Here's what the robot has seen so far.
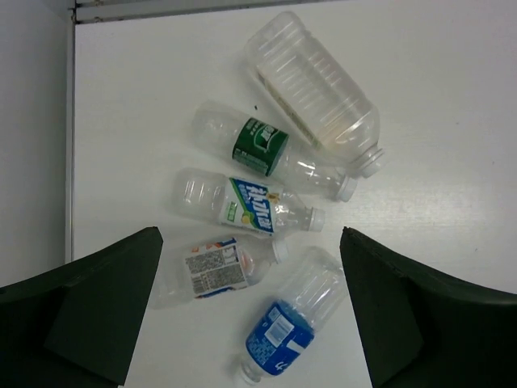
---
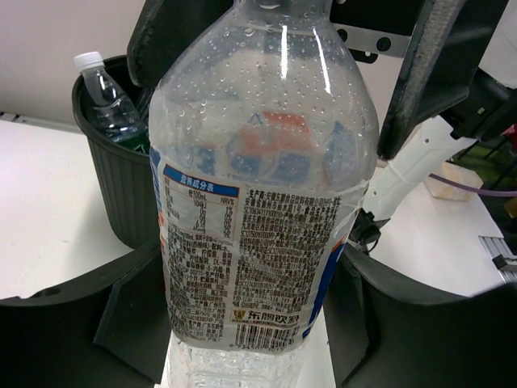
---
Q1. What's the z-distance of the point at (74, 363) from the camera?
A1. 0.065 m

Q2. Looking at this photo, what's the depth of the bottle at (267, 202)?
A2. 0.077 m

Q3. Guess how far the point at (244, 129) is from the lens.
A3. 0.070 m

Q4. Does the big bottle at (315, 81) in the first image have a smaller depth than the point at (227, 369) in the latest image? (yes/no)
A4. no

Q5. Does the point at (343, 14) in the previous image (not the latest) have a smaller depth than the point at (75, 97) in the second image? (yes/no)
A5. no

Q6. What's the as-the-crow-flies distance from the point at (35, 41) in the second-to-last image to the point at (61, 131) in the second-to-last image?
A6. 0.155 m

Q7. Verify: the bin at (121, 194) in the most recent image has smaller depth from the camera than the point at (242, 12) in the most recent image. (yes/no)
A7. no

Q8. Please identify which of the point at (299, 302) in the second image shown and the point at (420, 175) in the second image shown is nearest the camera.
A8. the point at (299, 302) in the second image shown

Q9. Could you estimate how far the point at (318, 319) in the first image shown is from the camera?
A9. 0.436 m

